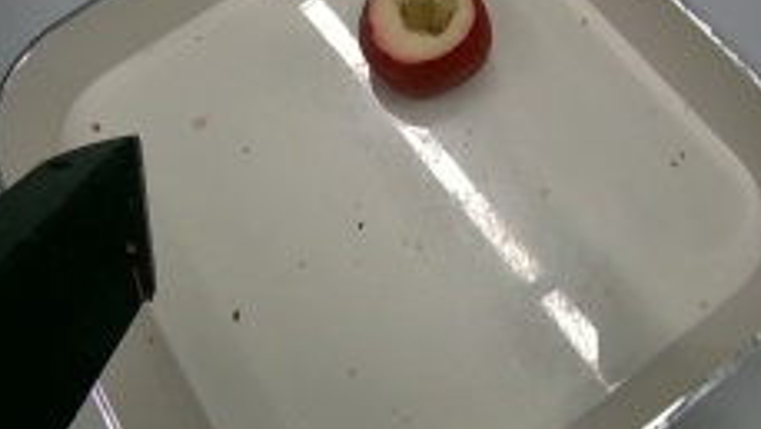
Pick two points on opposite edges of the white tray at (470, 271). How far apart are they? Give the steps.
Physical size ≈ 15.1 cm
Edge pixels: (105, 386), (703, 27)
Size in pixels = √((703 - 105)² + (386 - 27)²) = 697 px
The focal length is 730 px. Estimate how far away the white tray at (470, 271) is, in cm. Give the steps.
Distance = focal length · physical size / size in pixels = 730 · 15.1 / 697 = 15.8 cm
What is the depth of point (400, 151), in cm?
17.3
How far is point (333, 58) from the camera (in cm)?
18.5
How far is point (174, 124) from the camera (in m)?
0.182
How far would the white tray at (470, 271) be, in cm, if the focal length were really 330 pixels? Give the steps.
Distance = focal length · physical size / size in pixels = 330 · 15.1 / 697 = 7.1 cm
